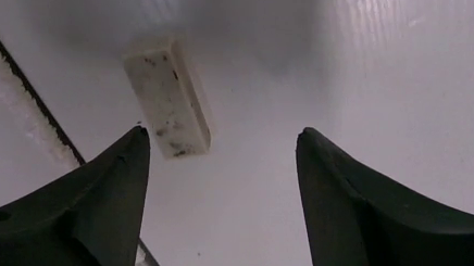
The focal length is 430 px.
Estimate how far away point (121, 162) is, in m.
0.109
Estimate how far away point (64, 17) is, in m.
0.162
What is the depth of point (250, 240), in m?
0.229
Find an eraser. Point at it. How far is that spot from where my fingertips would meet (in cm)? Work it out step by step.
Where the fingertips would meet: pixel (222, 135), depth ≈ 14.9 cm
Eraser: pixel (165, 97), depth ≈ 17.2 cm
Forward = object depth − fingertip depth = 17.2 − 14.9 = 2.3 cm
Right of the fingertips ≈ -2.3 cm
Down from the fingertips ≈ -1.2 cm
Total distance = √(forward² + right² + down²) = √(2.3² + (-2.3)² + (-1.2)²) = 3.5 cm
